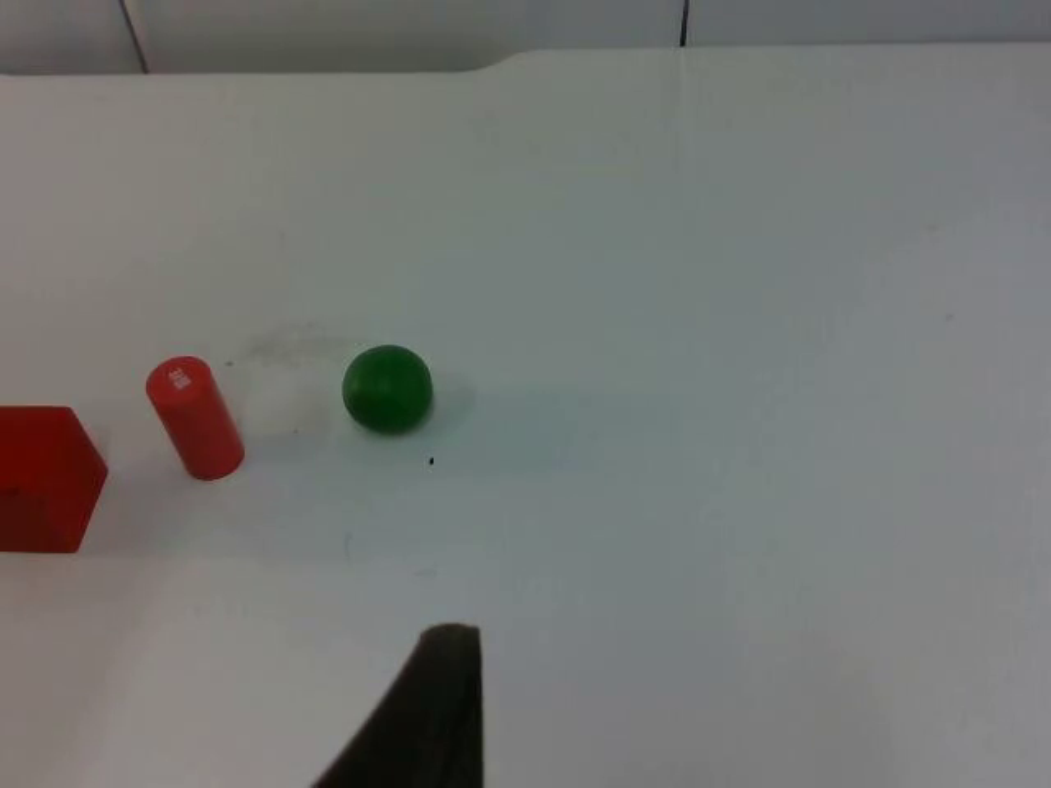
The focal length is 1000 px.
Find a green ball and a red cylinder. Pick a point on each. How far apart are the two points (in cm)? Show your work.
Green ball: pixel (390, 389), depth ~ 47.5 cm
Red cylinder: pixel (194, 419), depth ~ 44.9 cm
Offset across the image ~ 8.5 cm
Depth offset = 47.5 - 44.9 = 2.6 cm
Straight-line distance = sqrt(offset across the image**2 + depth offset**2) = sqrt(8.5**2 + 2.6**2) = 8.9 cm
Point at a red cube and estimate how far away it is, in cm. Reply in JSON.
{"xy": [41, 476], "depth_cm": 42.8}
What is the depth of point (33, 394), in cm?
52.2
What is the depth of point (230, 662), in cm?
42.0
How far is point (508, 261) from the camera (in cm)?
57.9
